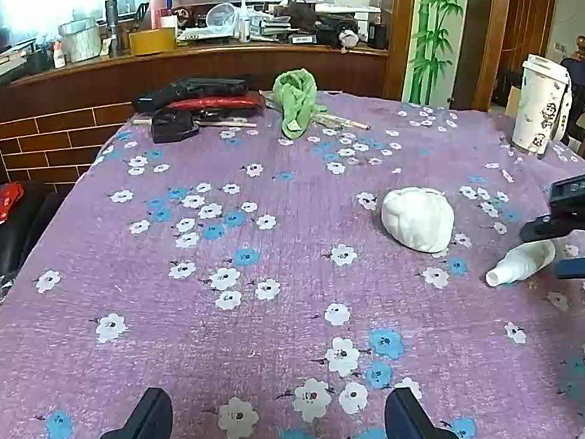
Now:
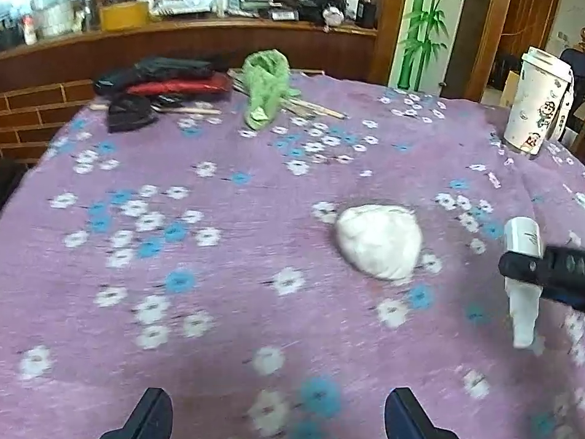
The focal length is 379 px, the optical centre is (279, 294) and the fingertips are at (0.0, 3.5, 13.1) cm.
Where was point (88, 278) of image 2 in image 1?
[156, 257]
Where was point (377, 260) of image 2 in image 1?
[418, 235]
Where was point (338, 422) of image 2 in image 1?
[402, 362]
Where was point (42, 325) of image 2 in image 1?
[114, 297]
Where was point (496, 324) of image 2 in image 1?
[524, 288]
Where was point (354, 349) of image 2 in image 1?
[408, 305]
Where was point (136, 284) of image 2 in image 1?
[206, 260]
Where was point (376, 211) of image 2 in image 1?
[415, 192]
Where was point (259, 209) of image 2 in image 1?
[307, 201]
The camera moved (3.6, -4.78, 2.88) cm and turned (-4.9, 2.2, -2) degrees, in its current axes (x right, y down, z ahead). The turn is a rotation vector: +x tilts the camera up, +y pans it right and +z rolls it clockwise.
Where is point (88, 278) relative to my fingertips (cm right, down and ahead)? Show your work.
In image 1: (156, 257)
Lens distortion: large, but it has little effect on this depth
With the camera's turn undone = (156, 257) rotated by (4.9, -2.2, 2) degrees = (140, 219)
Parallax in y = 219 − 278 = -59 px
Pixels from centre = 219 − 294 = -75 px
Depth = (focal length × move down − pixels from centre × move ahead) / parallax = (379 × (-4.78) − (-75) × 2.88) / (-59) = (-1811.62 − (-216)) / (-59) = -1595.62 / (-59) = 27.0 cm
Right of the camera ≈ -15.0 cm
Down from the camera ≈ -1.3 cm
Offset = (right, down, depth) − fingertips = (-15.0, -1.3, 27.0) − (0.0, 3.5, 13.1) = (-15.0, -4.8, 13.9) cm
Between the fingers? no
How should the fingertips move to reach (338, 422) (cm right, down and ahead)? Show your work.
In image 1: (402, 362)
Lens distortion: small
With the camera's turn undone = (402, 362) rotated by (4.9, -2.2, 2) degrees = (383, 332)
Parallax in y = 332 − 422 = -90 px
Pixels from centre = 332 − 294 = 38 px
Depth = (focal length × move down − pixels from centre × move ahead) / parallax = (379 × (-4.78) − 38 × 2.88) / (-90) = (-1811.62 − 109.44) / (-90) = -1921.06 / (-90) = 21.3 cm
Right of the camera ≈ 3.5 cm
Down from the camera ≈ 7.5 cm
Offset = (right, down, depth) − fingertips = (3.5, 7.5, 21.3) − (0.0, 3.5, 13.1) = (3.5, 4.0, 8.2) cm
Between the fingers? no
